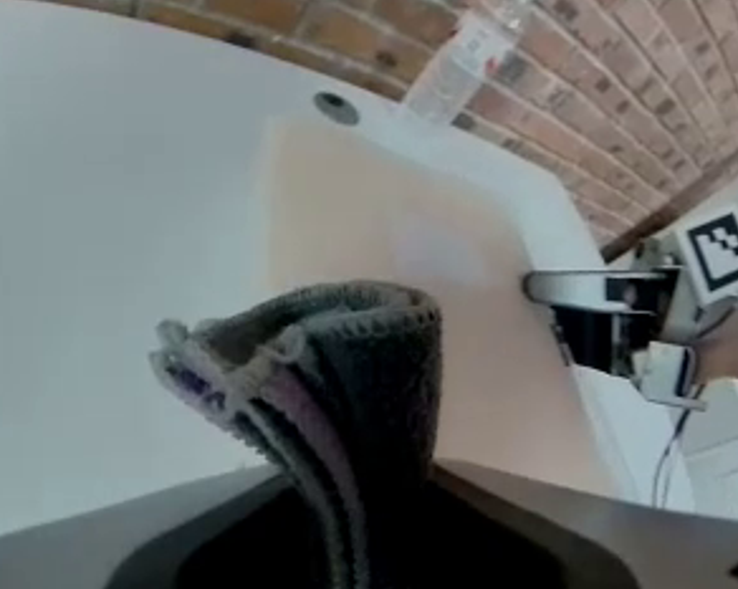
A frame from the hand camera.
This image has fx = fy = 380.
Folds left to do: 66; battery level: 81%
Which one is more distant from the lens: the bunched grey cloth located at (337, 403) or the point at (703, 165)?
The point at (703, 165).

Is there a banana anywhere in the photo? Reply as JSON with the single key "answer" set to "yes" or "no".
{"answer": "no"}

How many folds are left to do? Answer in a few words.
66 folds

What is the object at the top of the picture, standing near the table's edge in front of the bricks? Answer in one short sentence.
It is a clear plastic bottle.

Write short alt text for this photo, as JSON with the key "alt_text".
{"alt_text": "A wrist-camera view of a gripper holding a dark grey cloth above a pale table beside a brick wall."}

